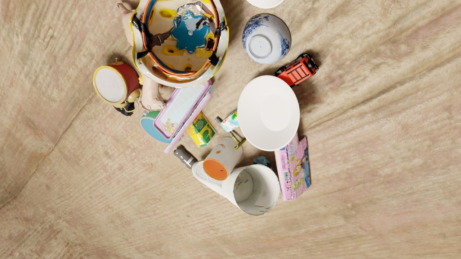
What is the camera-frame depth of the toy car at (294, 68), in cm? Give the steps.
Edges: (278, 77), (310, 55)
Actual size parallel to the image plane ≈ 8.6 cm
Apparent size = sqrt((310 - 278)^2 + (77 - 55)^2) = 39 px
Focal length ≈ 330 px
Distance from the camera = focal length * actual size / apparent size = 330 * 8.6 / 39 = 72.8 cm
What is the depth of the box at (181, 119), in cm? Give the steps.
Edges: (212, 86), (164, 152)
Actual size parallel to the image plane ≈ 21.4 cm
Apparent size = sqrt((212 - 164)^2 + (152 - 86)^2) = 82 px
Distance from the camera = focal length * actual size / apparent size = 330 * 21.4 / 82 = 86.1 cm
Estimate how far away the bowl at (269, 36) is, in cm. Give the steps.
Edges: (266, 13), (266, 64)
Actual size parallel to the image plane ≈ 11.1 cm
Apparent size = 64 - 13 = 51 px
Distance from the camera = focal length * actual size / apparent size = 330 * 11.1 / 51 = 71.8 cm
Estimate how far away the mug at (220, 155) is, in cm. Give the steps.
Edges: (236, 141), (209, 176)
Actual size parallel to the image plane ≈ 12.6 cm
Apparent size = sqrt((236 - 209)^2 + (176 - 141)^2) = 44 px
Distance from the camera = focal length * actual size / apparent size = 330 * 12.6 / 44 = 94.5 cm
